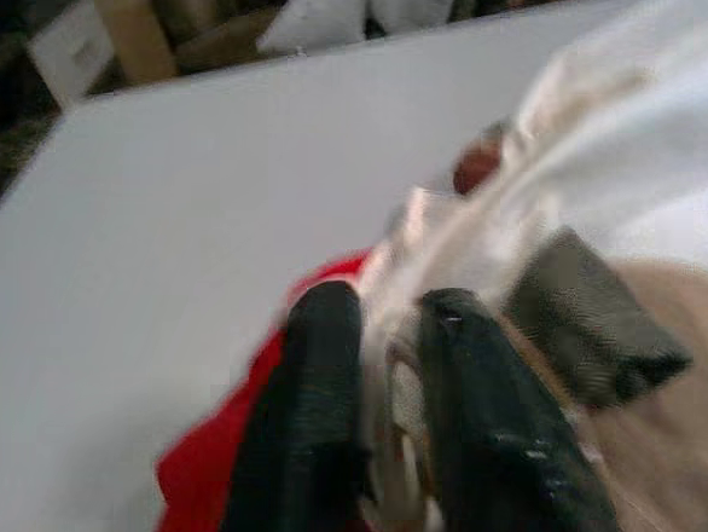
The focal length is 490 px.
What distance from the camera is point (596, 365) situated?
0.307 ft

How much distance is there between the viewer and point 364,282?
0.12 m

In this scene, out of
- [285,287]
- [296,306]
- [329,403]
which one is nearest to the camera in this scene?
[329,403]

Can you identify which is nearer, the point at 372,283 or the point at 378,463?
the point at 378,463

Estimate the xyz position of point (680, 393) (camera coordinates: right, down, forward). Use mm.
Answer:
(60, 23, 90)

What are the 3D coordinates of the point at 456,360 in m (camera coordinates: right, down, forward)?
(0.015, 0.014, 0.072)

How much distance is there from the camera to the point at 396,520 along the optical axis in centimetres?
7.5

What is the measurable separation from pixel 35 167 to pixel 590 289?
17.45 inches

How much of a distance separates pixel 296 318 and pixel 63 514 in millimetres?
163

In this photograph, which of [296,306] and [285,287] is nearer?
[296,306]

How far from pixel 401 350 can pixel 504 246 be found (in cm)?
4.2

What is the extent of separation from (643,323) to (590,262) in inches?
0.73

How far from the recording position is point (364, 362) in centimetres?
8.0

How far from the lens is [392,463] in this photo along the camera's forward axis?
0.08m

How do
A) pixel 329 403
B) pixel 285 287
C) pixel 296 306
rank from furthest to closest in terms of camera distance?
pixel 285 287
pixel 296 306
pixel 329 403

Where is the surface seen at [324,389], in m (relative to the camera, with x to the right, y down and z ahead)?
(-0.004, 0.016, 0.065)

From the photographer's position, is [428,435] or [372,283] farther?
[372,283]

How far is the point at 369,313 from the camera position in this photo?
0.10 m

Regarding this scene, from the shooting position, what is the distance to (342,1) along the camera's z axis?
3.505ft

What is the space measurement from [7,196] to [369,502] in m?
0.41

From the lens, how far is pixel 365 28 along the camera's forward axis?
106.9 cm

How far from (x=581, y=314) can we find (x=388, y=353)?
0.133 ft

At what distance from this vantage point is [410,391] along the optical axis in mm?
86
